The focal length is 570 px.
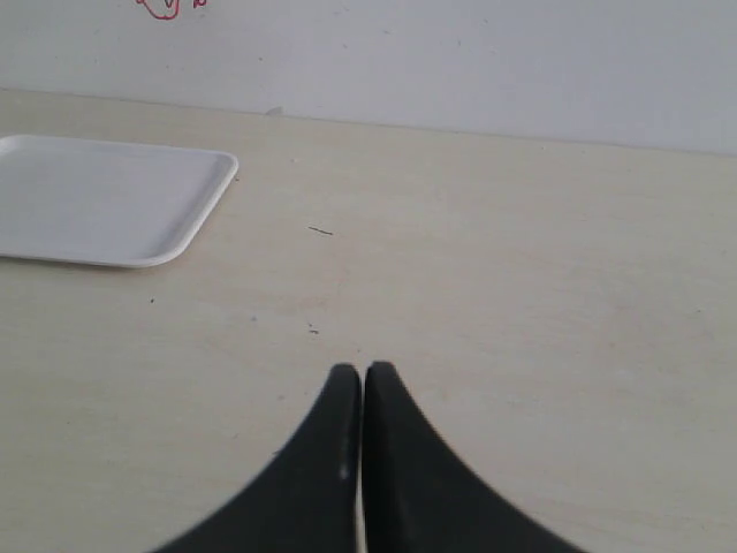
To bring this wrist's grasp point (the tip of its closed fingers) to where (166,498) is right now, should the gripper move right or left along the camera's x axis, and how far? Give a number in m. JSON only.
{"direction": "left", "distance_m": 0.097}

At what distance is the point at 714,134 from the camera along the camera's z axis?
614mm

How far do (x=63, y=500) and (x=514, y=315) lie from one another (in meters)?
0.285

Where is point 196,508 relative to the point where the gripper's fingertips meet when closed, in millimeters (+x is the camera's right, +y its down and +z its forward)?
(-81, 90, 153)

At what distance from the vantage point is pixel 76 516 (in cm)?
27.0

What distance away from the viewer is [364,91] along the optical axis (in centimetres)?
65.7

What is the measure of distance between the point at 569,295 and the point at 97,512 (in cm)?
32.3

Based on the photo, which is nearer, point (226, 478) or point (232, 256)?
point (226, 478)

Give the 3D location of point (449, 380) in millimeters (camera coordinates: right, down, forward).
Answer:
(50, 77, 343)

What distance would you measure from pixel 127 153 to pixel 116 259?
18.9 centimetres

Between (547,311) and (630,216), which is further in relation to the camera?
(630,216)

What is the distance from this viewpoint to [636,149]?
0.632 metres

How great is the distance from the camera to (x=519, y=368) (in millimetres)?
353

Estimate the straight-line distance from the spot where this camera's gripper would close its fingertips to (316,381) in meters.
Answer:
0.200

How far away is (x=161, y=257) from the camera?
0.430m

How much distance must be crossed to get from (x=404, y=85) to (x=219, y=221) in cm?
28.5

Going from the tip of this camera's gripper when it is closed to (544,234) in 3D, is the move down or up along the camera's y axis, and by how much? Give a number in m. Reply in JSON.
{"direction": "up", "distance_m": 0.048}

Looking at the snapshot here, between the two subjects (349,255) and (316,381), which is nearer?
(316,381)

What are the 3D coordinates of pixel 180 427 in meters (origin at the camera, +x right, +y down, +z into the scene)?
(-0.102, 0.095, 0.312)

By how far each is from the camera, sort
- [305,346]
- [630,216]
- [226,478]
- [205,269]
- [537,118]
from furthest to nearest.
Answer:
[537,118]
[630,216]
[205,269]
[305,346]
[226,478]

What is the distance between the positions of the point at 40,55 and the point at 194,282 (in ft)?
1.560

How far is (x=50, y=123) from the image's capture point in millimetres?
643

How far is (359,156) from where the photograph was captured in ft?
1.975

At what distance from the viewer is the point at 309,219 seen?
493 millimetres

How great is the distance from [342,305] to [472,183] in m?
0.224

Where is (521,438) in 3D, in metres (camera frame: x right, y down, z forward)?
(0.084, 0.100, 0.311)

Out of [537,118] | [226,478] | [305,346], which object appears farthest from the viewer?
[537,118]
